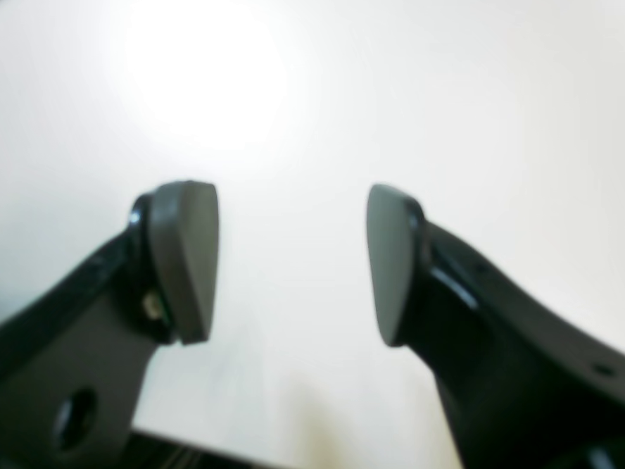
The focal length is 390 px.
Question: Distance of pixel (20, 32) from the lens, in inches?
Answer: 7.6

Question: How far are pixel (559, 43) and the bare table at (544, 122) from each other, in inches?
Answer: 1.7

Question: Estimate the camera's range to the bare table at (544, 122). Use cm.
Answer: 19.5

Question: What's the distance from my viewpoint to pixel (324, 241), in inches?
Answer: 7.2

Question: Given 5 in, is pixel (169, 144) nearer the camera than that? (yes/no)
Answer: No.

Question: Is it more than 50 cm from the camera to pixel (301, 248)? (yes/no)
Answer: No.

